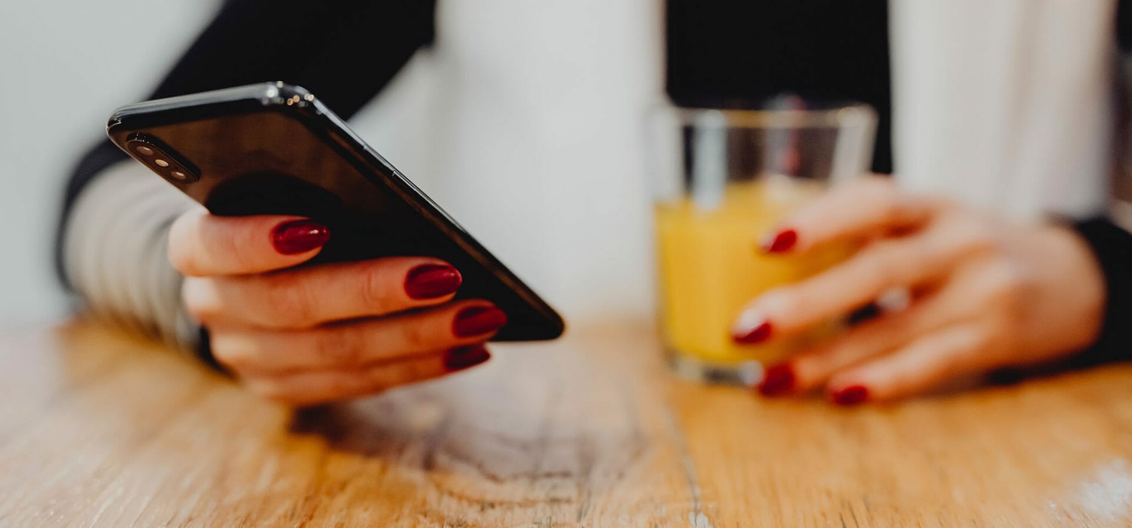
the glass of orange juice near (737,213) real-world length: 0.124m
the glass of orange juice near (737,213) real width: 0.085m
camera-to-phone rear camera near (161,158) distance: 0.253m
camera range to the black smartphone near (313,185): 0.252m
